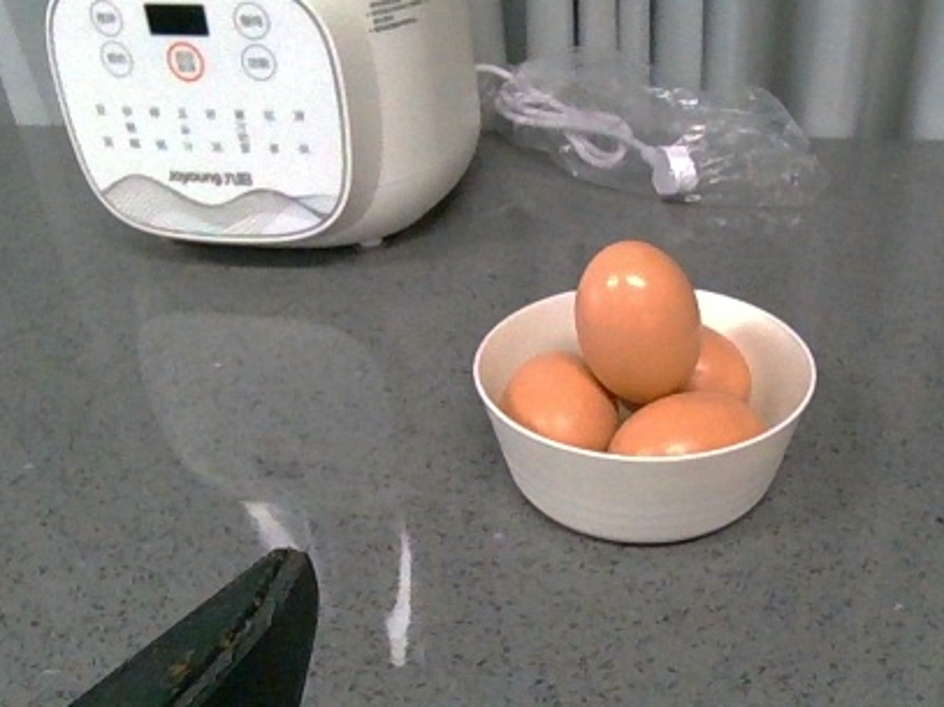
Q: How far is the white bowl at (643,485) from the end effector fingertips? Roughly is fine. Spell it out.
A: Seven inches
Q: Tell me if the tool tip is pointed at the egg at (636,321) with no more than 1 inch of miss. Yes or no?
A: No
